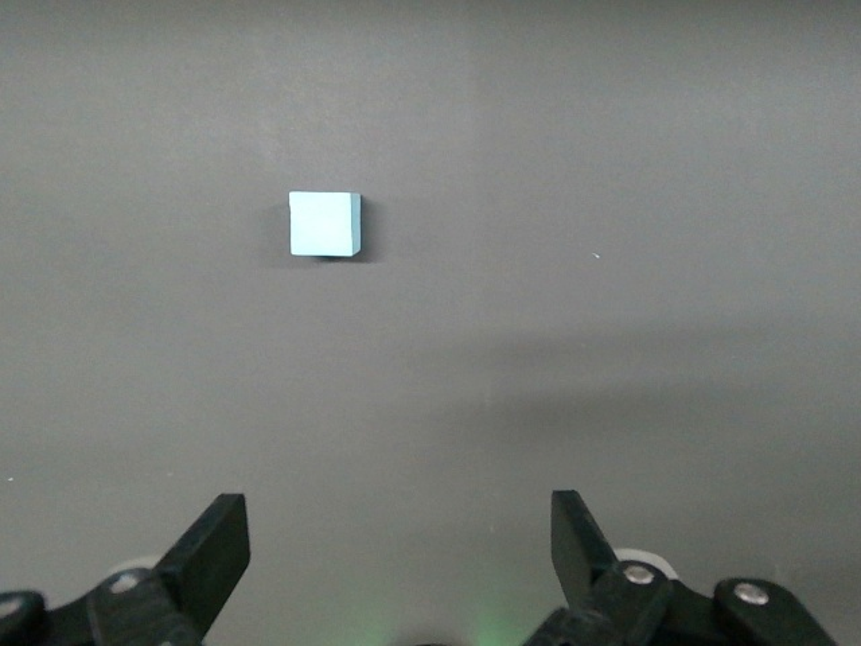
Is the light blue block on the left or right of the gripper as seen in the photo?
left
Homework: in the wrist camera image, how far above or below the gripper axis is the light blue block in cm? Roughly is fine. Leave out the unit. Use signs: + is up.
+14
From the fingertips, how far forward (along the gripper axis) is the light blue block in cm? Roughly is fine. Leave out the unit.
34
